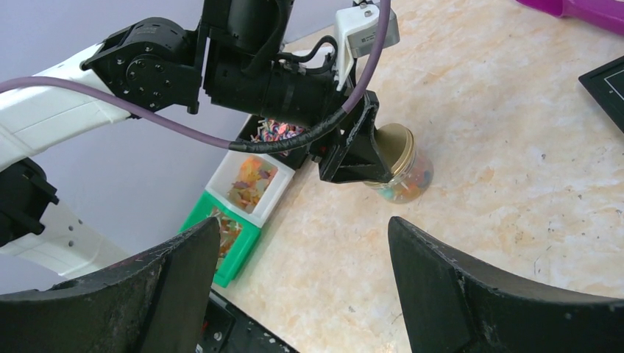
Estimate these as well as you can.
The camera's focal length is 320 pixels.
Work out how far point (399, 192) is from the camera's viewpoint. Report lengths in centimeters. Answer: 40.0 cm
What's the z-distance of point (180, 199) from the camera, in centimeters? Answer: 85.7 cm
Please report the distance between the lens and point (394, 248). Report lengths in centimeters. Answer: 13.6 cm
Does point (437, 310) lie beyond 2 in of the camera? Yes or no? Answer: Yes
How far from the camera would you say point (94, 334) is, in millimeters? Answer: 61 mm
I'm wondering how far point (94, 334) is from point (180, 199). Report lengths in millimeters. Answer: 856 mm
